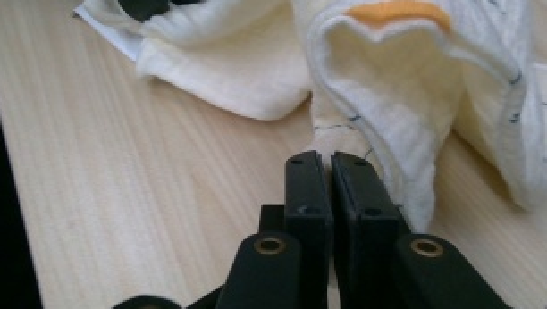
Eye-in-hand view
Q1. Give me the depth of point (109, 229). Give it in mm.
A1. Point (109, 229) appears at a camera distance of 150 millimeters.

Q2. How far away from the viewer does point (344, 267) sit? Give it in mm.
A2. The z-distance from the camera to point (344, 267) is 79 millimeters.

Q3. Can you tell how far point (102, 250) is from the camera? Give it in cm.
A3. The range from the camera to point (102, 250) is 14.6 centimeters.

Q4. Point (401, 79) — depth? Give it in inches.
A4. Point (401, 79) sits 4.2 inches from the camera.

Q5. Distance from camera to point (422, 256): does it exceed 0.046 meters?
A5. yes

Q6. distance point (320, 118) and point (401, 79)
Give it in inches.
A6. Straight-line distance, point (320, 118) to point (401, 79): 1.0 inches.

